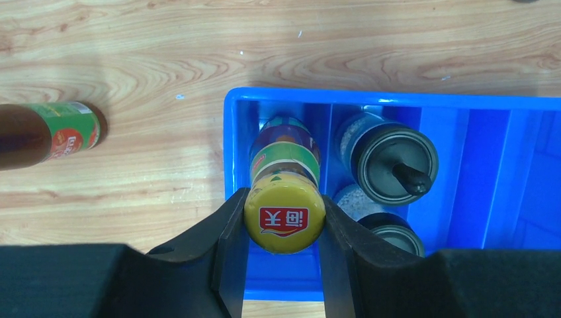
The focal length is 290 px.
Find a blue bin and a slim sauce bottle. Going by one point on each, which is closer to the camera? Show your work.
Blue bin: at (489, 208), depth ~ 28.2 cm
Slim sauce bottle: at (49, 130), depth ~ 24.0 cm
Depths: 24.0 < 28.2
Answer: slim sauce bottle
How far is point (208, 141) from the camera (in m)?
0.326
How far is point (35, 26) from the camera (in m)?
0.296
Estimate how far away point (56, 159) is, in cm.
33.0
